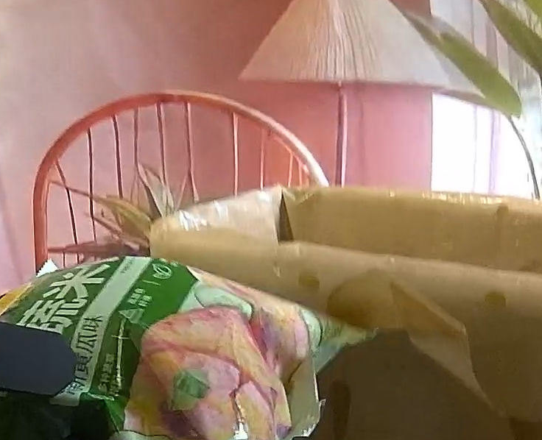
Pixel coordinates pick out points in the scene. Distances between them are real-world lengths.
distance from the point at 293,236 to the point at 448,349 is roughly 257mm
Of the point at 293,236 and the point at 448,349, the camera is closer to the point at 448,349.
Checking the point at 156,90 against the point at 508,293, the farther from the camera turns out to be the point at 156,90.
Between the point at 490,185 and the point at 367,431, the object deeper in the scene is the point at 490,185.
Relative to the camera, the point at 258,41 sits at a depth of 616mm.
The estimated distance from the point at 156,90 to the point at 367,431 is 491mm.
